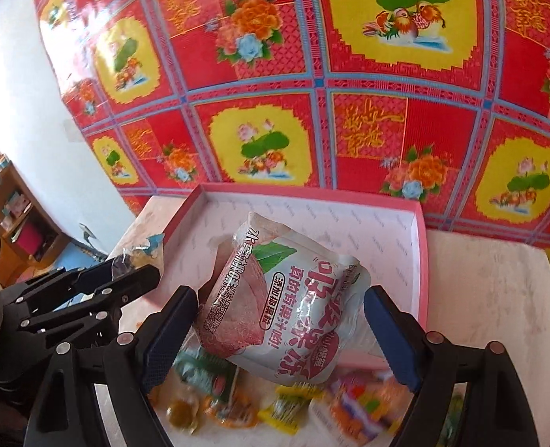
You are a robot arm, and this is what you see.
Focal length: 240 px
distance from point (285, 357) to the wide white-and-pink pouch at (281, 301) is roughly 2.7 cm
The distance between the camera and the wide white-and-pink pouch at (281, 301) comes out to 10.2 cm.
From point (182, 365) to point (168, 32) it is 31.2 cm.
Point (123, 77) lies at roughly 21.9 cm from the camera.
Point (251, 255) lies at a distance from point (123, 77) of about 29.1 cm.
Point (182, 365) and point (240, 82) differ in depth, and the closer of them is point (182, 365).
As far as I can tell, point (285, 357) is 9.6 cm from the camera.
